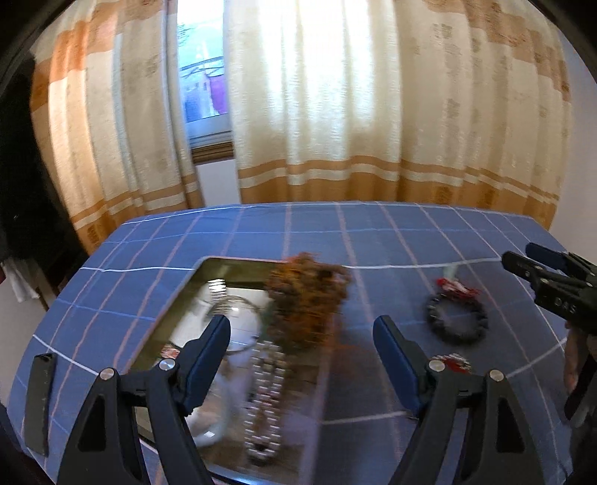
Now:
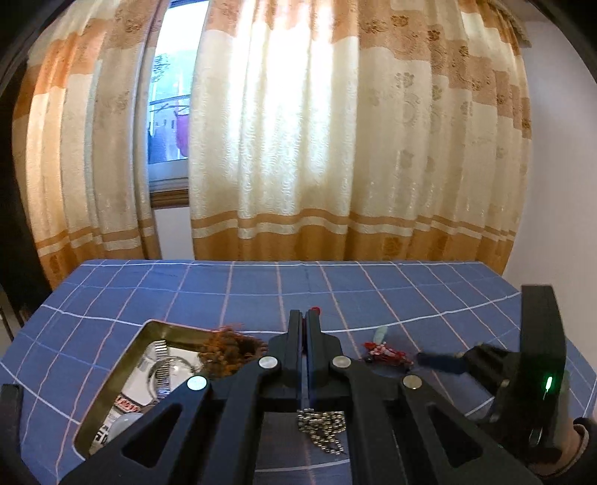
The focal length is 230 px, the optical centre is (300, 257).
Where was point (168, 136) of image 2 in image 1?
[202, 97]
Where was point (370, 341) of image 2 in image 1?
[442, 278]
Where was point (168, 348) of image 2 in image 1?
[226, 288]
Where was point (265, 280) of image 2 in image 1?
[326, 218]
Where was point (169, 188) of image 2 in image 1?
[210, 143]
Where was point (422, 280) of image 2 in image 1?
[480, 225]
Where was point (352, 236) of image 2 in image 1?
[402, 183]
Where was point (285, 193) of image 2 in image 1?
[334, 138]
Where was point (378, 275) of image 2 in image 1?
[439, 216]
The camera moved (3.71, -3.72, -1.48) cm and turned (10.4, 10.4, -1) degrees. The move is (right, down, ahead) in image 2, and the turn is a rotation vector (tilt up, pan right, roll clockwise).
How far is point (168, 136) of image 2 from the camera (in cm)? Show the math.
In image 1: (202, 97)
Lens distortion: too large to triangulate
Depth by eye ≈ 110.7 cm
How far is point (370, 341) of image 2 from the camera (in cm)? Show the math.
In image 1: (442, 278)
Lens distortion: too large to triangulate
Depth by eye ≈ 29.0 cm
